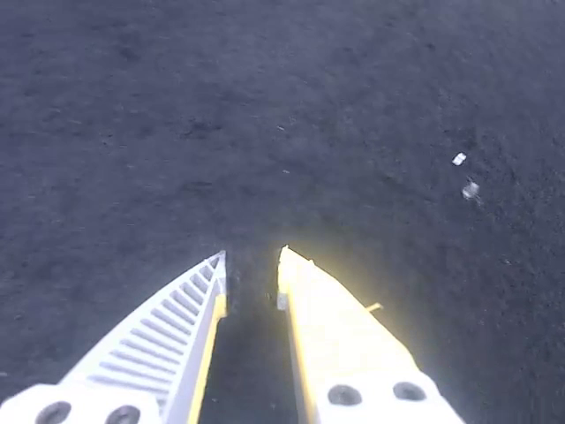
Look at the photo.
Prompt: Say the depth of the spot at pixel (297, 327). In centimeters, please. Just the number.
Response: 9.7

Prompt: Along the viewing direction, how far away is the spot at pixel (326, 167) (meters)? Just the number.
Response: 0.174

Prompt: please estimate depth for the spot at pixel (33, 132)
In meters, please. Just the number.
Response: 0.144

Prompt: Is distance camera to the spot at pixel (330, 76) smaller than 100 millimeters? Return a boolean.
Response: false

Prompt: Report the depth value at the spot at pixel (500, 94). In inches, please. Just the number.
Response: 8.2

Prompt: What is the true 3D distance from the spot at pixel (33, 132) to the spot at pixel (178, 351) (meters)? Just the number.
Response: 0.103

